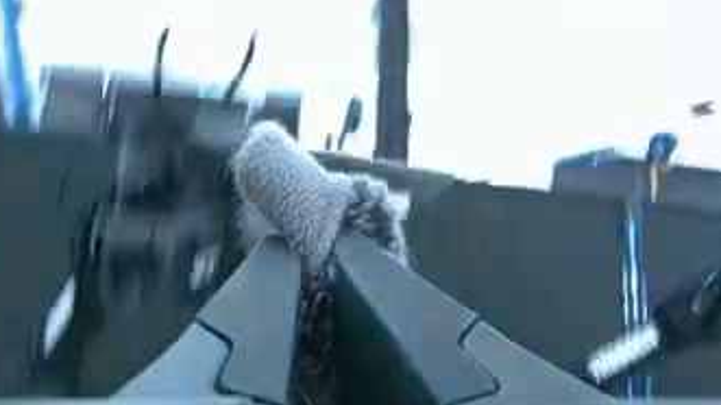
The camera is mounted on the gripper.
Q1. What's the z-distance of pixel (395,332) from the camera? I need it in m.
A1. 0.075 metres

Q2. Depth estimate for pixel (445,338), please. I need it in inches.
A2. 2.9 inches

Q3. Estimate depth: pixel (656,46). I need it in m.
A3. 2.375 metres

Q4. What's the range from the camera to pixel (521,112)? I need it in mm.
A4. 2413 millimetres

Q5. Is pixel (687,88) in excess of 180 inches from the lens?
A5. no

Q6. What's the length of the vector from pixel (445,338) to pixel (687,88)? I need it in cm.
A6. 258.7 centimetres

